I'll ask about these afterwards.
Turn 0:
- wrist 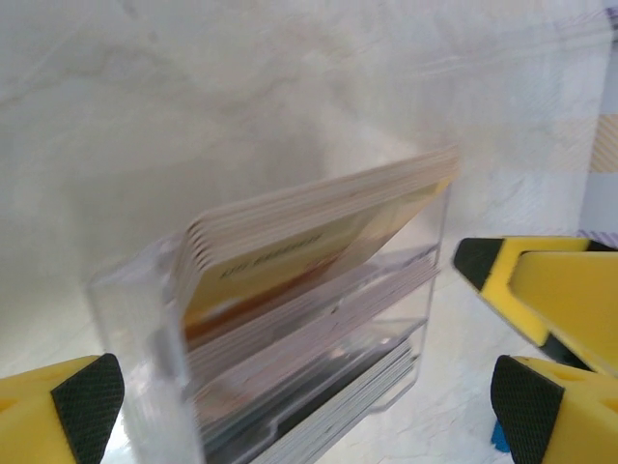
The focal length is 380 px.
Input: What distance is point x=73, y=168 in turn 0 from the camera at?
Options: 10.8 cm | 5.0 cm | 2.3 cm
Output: 10.8 cm
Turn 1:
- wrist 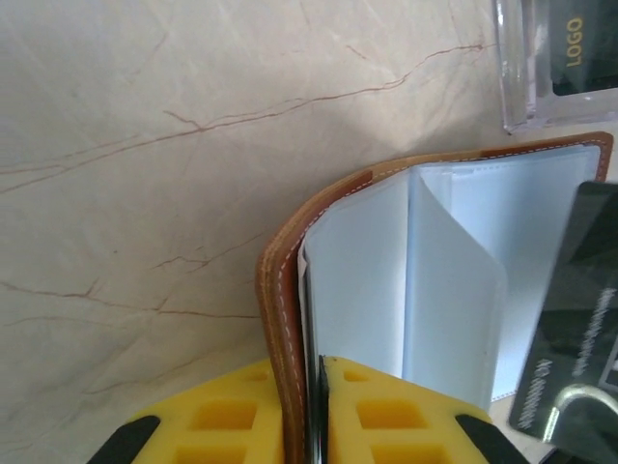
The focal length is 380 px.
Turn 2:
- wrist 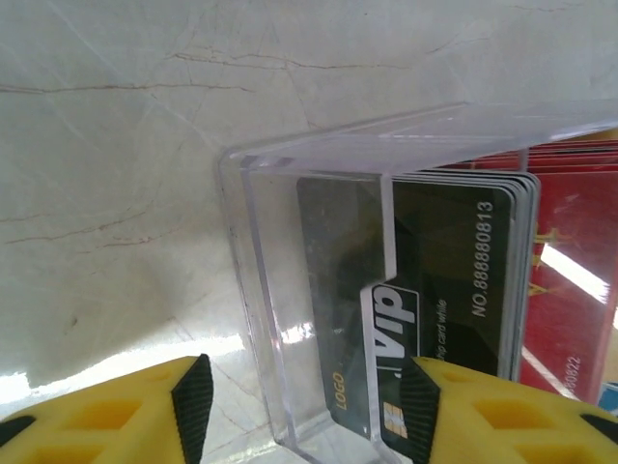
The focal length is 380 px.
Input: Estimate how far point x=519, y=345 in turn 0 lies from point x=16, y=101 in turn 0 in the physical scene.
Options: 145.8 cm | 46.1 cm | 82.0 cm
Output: 46.1 cm
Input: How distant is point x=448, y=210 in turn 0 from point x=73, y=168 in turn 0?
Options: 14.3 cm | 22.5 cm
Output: 22.5 cm
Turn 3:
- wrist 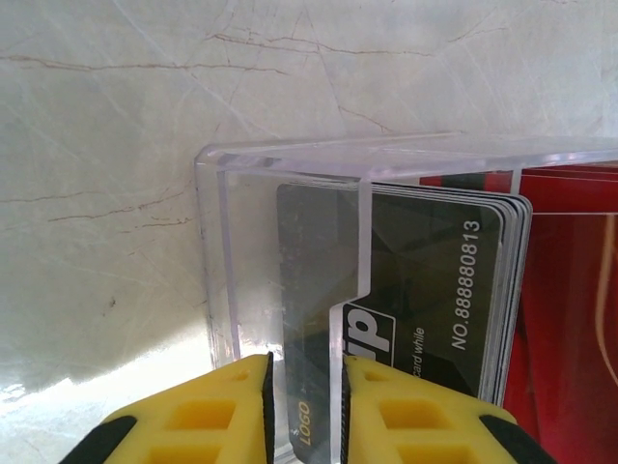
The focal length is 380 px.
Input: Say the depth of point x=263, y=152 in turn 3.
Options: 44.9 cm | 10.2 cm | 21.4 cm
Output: 10.2 cm
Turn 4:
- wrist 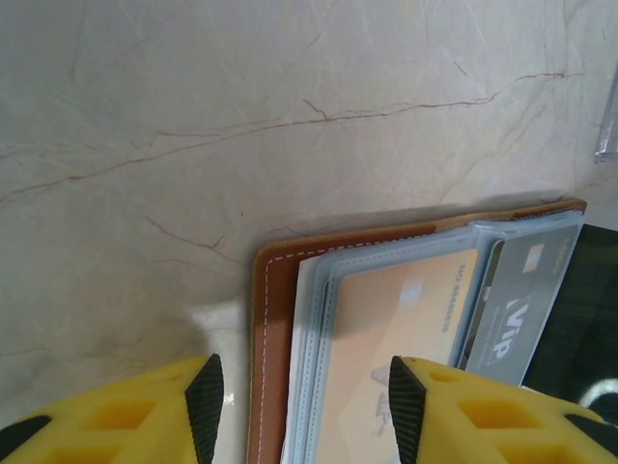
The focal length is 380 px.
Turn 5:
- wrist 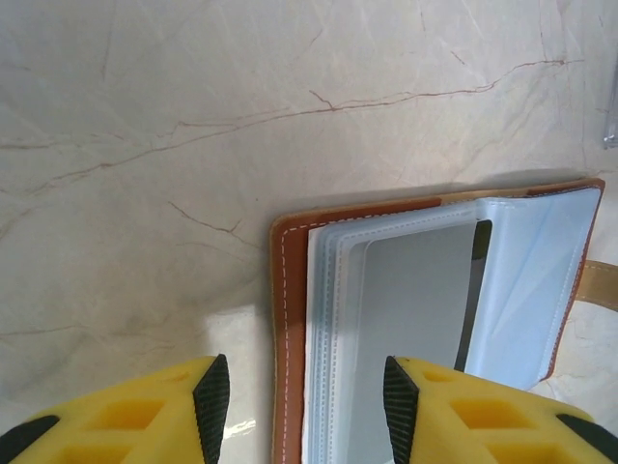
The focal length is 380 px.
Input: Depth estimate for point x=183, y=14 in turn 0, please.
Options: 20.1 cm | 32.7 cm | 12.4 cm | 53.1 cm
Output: 12.4 cm
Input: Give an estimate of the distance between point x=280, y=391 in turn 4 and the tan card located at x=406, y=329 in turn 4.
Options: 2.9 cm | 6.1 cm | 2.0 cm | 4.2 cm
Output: 4.2 cm
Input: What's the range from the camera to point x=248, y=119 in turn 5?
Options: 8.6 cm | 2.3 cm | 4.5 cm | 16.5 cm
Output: 8.6 cm
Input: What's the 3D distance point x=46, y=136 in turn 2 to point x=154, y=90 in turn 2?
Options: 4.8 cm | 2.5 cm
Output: 2.5 cm
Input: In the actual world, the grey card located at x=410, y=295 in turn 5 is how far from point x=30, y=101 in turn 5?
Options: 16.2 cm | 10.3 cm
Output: 10.3 cm
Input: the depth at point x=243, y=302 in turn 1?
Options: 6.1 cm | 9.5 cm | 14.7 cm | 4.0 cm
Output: 9.5 cm
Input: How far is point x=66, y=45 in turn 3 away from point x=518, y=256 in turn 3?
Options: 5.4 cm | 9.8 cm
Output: 9.8 cm
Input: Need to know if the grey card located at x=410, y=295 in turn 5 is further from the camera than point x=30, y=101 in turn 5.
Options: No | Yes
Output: Yes
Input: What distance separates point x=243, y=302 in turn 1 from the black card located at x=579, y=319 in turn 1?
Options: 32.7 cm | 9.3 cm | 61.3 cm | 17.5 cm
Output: 9.3 cm
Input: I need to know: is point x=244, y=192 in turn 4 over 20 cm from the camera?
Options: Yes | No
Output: No
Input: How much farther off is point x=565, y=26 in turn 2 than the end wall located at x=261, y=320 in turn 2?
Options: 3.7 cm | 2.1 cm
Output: 3.7 cm
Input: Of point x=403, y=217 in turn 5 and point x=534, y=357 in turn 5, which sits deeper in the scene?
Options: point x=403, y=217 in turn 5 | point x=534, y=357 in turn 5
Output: point x=534, y=357 in turn 5
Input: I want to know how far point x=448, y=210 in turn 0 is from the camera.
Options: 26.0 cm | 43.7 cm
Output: 26.0 cm
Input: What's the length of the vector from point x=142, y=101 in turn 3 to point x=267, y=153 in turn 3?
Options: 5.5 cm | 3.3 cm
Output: 3.3 cm
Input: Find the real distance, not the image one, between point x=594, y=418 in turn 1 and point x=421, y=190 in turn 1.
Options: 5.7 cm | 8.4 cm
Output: 8.4 cm
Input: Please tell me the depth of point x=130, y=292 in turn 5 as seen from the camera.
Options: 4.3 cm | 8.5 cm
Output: 8.5 cm
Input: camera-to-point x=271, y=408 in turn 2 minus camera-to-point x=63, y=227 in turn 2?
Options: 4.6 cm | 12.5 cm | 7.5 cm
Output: 4.6 cm
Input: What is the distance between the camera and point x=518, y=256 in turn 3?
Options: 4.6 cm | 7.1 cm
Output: 7.1 cm
